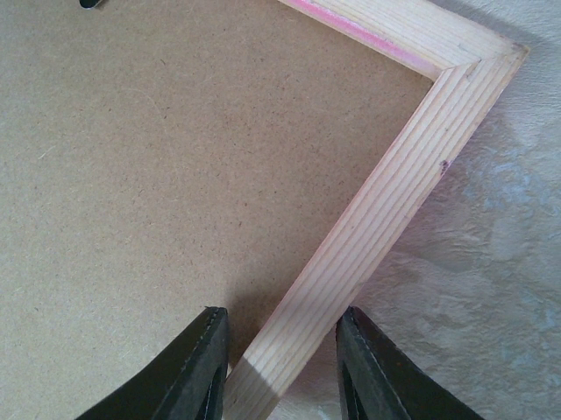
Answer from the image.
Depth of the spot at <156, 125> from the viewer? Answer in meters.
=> Depth: 0.115 meters.
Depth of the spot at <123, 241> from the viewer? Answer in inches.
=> It's 4.6 inches away.
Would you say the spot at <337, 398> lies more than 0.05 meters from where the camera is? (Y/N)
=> Y
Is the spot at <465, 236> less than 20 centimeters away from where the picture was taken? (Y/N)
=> Y
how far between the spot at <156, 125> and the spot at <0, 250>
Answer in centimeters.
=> The distance is about 7.9 centimeters.
